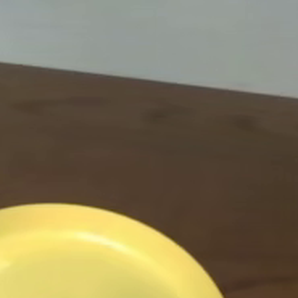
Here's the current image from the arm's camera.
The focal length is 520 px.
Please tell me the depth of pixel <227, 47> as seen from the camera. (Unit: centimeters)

61.3 cm

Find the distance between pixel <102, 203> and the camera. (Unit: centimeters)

41.3 cm

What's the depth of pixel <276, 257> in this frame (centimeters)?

38.5 cm

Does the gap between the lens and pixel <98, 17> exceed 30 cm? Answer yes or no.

Yes

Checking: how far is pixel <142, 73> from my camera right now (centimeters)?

63.2 cm

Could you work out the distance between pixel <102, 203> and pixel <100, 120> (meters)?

0.140 m

